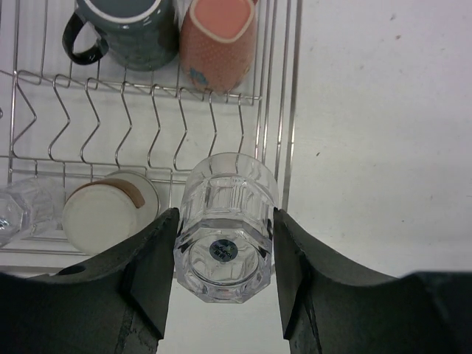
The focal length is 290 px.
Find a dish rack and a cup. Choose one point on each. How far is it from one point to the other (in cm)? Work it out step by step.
Dish rack: at (77, 123), depth ≈ 34.7 cm
Cup: at (218, 31), depth ≈ 23.4 cm
Gap across the image ≈ 18.8 cm
Depth gap = 34.7 − 23.4 = 11.3 cm
Straight-line distance = √(gap across the image² + depth gap²) = √(18.8² + 11.3²) = 21.9 cm
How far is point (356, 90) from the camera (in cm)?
39.2
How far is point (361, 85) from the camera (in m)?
0.393
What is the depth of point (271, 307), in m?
0.388
